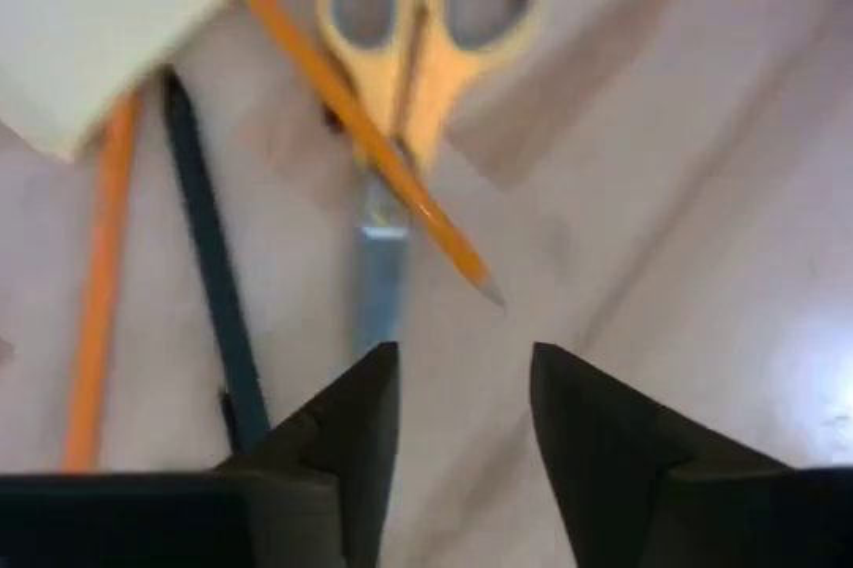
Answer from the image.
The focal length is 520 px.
With left and right reversed by mistake, which of the thin orange pencil near (381, 158) or the black pen near (215, 284) would be picked as 'the one on the right'?
the black pen
If I push the black pen near (215, 284) from its right side, will it move toward the centre or away from the centre of the photo?
away from the centre
